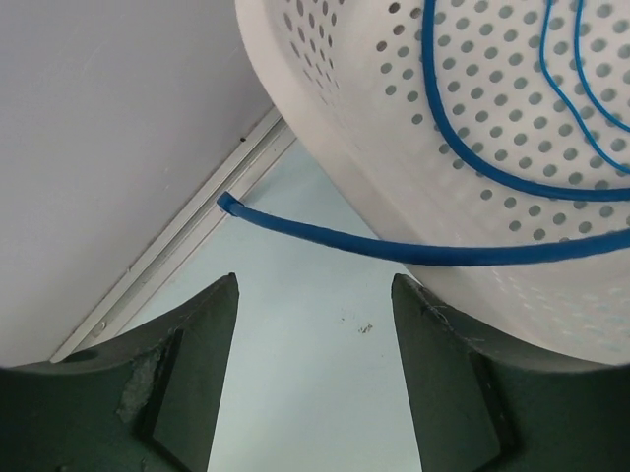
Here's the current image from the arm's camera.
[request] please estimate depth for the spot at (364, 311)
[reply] Approx. 214 mm
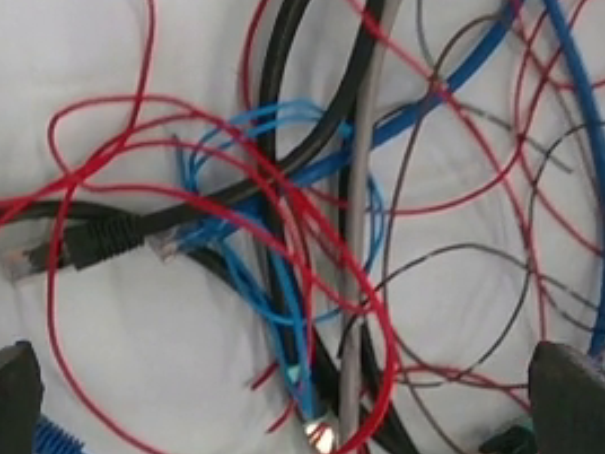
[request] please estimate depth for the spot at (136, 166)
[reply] Approx. 287 mm
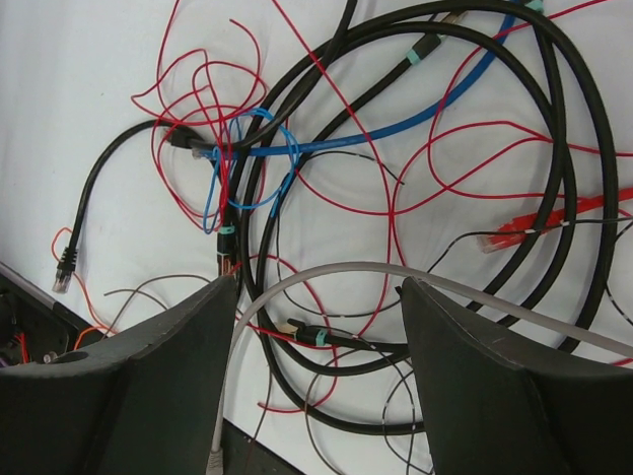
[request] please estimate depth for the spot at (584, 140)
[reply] Approx. 214 mm
